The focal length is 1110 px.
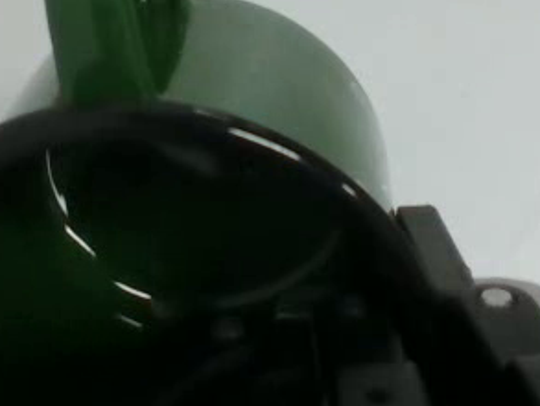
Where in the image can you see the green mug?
(172, 237)

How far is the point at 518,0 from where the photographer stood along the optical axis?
13.43 inches

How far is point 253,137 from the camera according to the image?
0.153 metres

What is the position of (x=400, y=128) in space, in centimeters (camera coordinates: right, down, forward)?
(3.9, -2.2, 33.5)

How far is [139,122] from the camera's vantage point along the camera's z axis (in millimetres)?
150

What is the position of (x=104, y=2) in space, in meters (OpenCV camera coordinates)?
(-0.023, -0.028, 0.155)

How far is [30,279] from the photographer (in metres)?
0.207

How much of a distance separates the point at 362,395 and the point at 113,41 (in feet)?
0.199

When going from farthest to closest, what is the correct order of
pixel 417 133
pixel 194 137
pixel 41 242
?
pixel 417 133, pixel 41 242, pixel 194 137

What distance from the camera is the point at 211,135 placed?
0.152 m

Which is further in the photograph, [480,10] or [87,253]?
[480,10]

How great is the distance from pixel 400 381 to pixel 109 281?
10.1 centimetres

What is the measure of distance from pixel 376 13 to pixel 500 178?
0.204 feet

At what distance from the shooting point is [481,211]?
0.329 m

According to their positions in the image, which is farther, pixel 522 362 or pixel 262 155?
pixel 262 155

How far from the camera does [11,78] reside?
0.341 metres

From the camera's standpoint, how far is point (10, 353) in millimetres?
199
